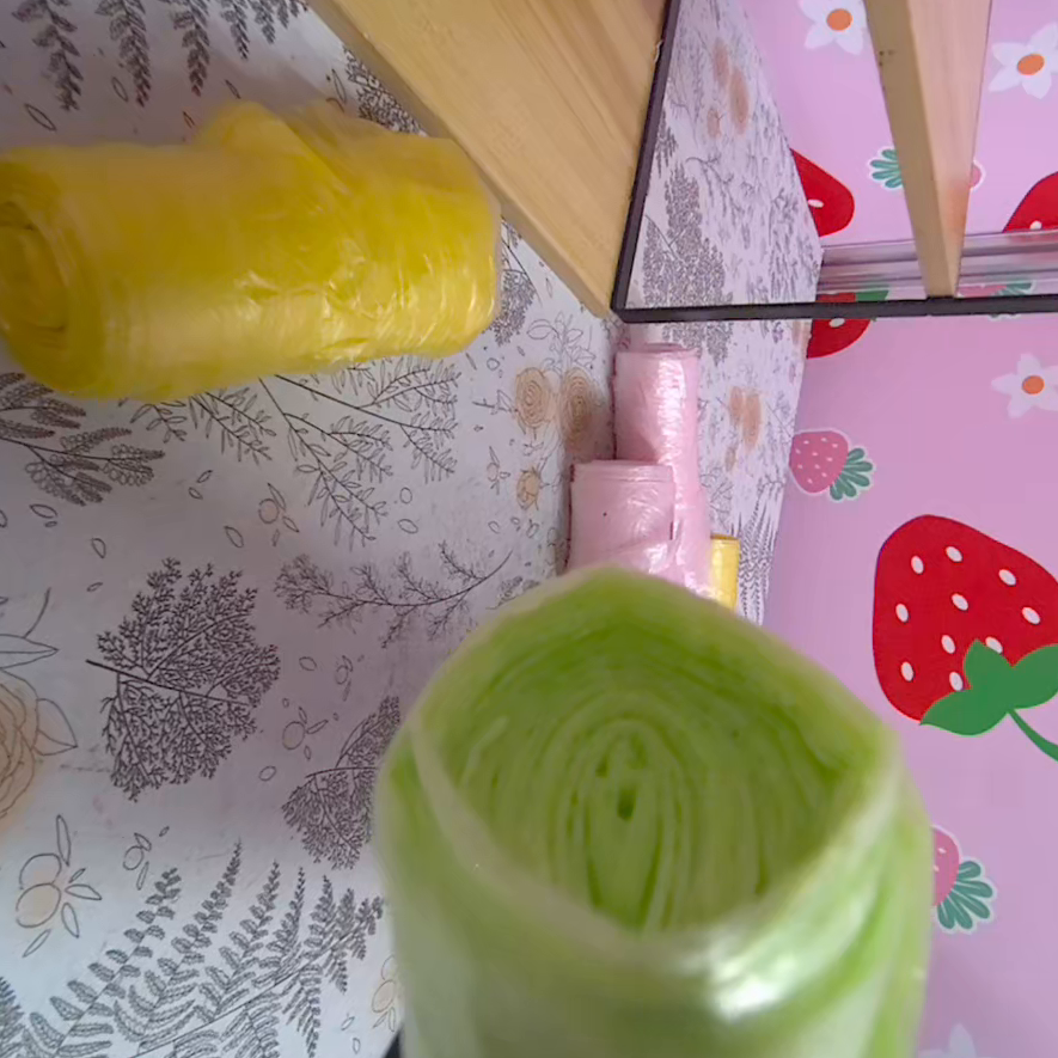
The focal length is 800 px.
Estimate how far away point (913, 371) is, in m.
0.765
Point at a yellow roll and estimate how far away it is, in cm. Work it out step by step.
Pixel: (288, 244)
Endpoints: (214, 117), (255, 378)
Size in pixels = √((255 − 214)² + (378 − 117)²) = 264 px
Actual size ≈ 6.9 cm
Distance = focal length × actual size / size in pixels = 800 × 6.9 / 264 = 20.9 cm
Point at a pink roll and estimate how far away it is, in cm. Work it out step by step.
Pixel: (623, 494)
Endpoints: (571, 516), (674, 521)
Size in pixels = √((674 − 571)² + (521 − 516)²) = 103 px
Actual size ≈ 5.0 cm
Distance = focal length × actual size / size in pixels = 800 × 5.0 / 103 = 38.8 cm
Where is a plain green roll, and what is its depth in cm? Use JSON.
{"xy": [607, 936], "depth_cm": 8.3}
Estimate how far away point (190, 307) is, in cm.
17.8
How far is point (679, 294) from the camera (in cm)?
50.3
